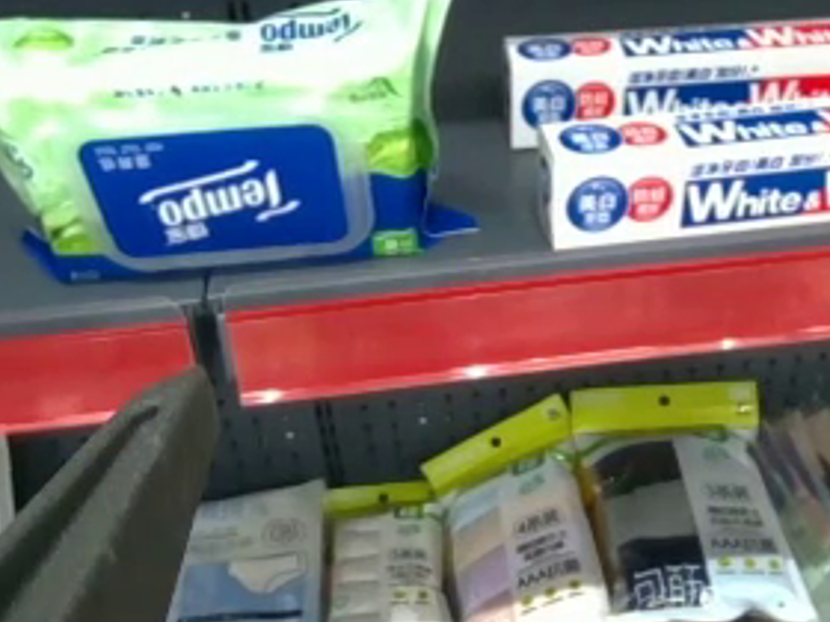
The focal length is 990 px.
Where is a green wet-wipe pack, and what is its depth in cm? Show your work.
Location: (200, 125)
Edges: (176, 21), (193, 272)
Size in pixels = √((193 - 176)² + (272 - 21)²) = 252 px
Actual size ≈ 9.7 cm
Distance from the camera = focal length · actual size / size in pixels = 990 · 9.7 / 252 = 38.1 cm
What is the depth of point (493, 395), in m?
0.829
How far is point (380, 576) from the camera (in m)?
0.762
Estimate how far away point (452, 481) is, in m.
0.821
